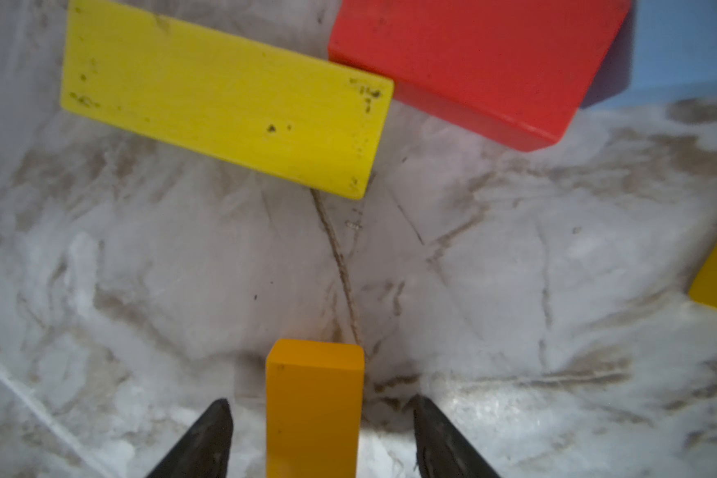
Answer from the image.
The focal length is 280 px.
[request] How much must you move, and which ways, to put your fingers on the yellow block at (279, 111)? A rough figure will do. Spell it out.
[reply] Left zero inches, up three inches and forward one inch
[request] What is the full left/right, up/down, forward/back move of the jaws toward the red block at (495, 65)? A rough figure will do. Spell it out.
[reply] Right two inches, up four inches and forward one inch
